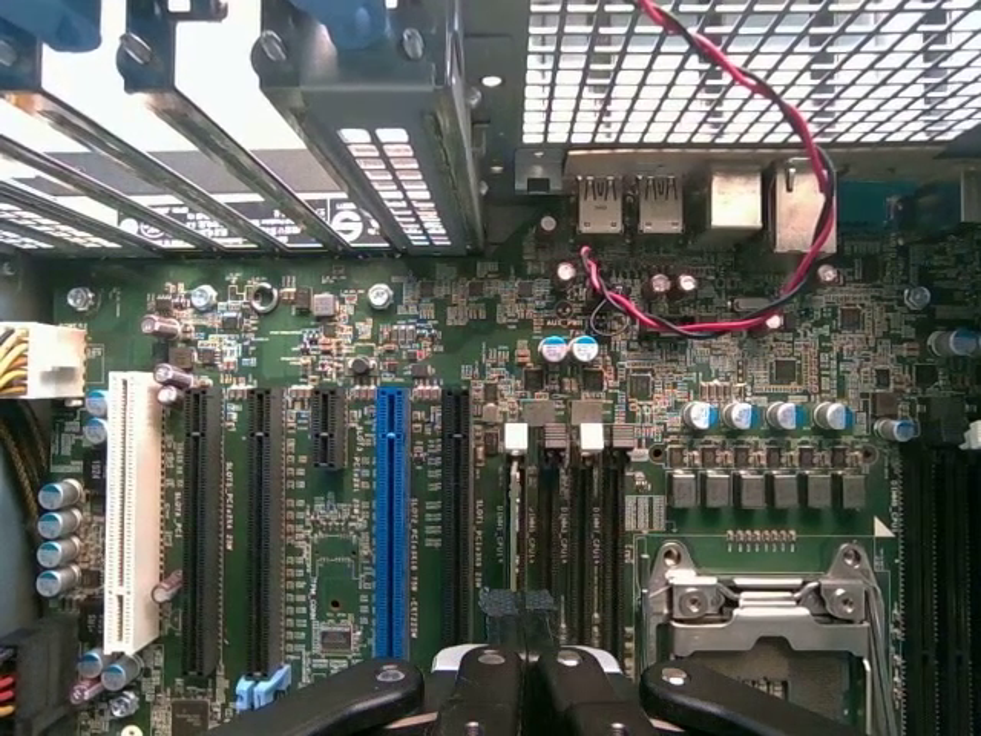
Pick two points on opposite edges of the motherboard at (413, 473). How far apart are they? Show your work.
Real size ≈ 27.5 cm
Edge pixels: (54, 475), (903, 471)
Size in pixels = √((903 - 54)² + (475 - 471)²) = 849 px
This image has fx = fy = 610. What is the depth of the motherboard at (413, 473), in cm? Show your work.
Distance = focal length · real size / size in pixels = 610 · 27.5 / 849 = 19.8 cm
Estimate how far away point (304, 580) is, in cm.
19.5
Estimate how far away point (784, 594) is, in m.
0.185
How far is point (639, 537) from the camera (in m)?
0.191
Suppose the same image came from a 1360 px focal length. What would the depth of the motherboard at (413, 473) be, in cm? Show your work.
Distance = focal length · real size / size in pixels = 1360 · 27.5 / 849 = 44.1 cm
